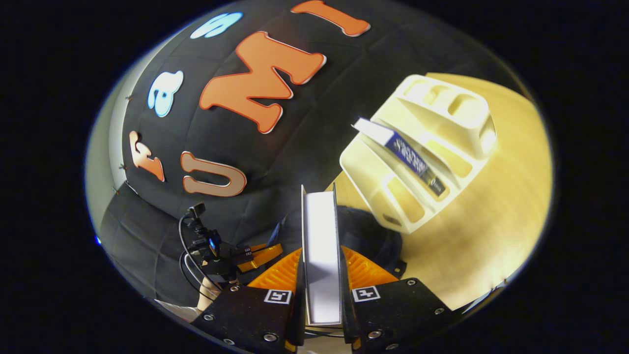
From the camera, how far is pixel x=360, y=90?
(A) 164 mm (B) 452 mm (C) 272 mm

(B)

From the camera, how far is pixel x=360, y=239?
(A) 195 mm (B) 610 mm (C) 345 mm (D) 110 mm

(C)

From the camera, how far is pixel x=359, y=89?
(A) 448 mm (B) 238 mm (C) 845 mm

(A)

